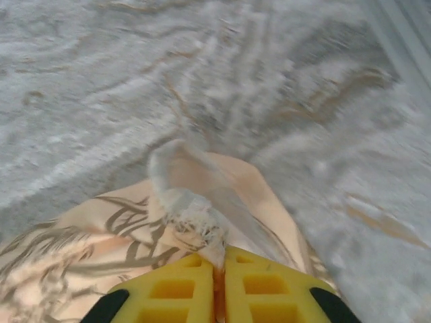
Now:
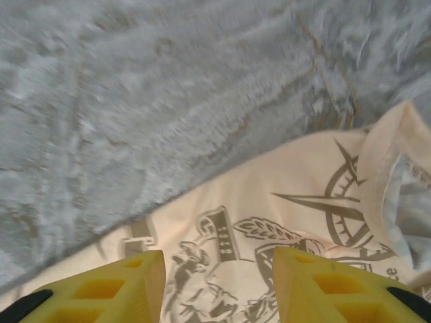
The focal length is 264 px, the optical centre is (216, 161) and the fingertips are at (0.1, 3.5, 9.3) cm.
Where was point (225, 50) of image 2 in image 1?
[94, 106]
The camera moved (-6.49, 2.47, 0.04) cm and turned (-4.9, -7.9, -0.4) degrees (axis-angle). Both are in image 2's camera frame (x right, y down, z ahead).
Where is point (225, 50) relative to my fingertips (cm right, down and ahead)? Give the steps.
Match in image 1: (94, 106)
Lens distortion: small
Without the rotation = (94, 106) rotated by (4.9, 7.9, 0.4) degrees = (134, 85)
Shift in x = 134 − 225 = -91 px
Pixels from centre = 134 − 216 = -82 px
Depth = (focal length × move right − pixels from centre × move ahead) ÷ shift = (264 × (-6.49) − (-82) × 0.04) ÷ (-91) = (-1713.36 − (-3.28)) ÷ (-91) = -1710.08 ÷ (-91) = 18.8 cm
Right of the camera = (x − centre x) × depth ÷ focal length = (225 − 216) × 18.8 ÷ 264 = 0.6 cm
Down from the camera = (y − centre y) × depth ÷ focal length = (50 − 161) × 18.8 ÷ 264 = -7.9 cm
From the fingertips = (right, down, depth) − fingertips = (0.6, -7.9, 18.8) − (0.1, 3.5, 9.3) = (0.5, -11.4, 9.5) cm
Between the fingers? no
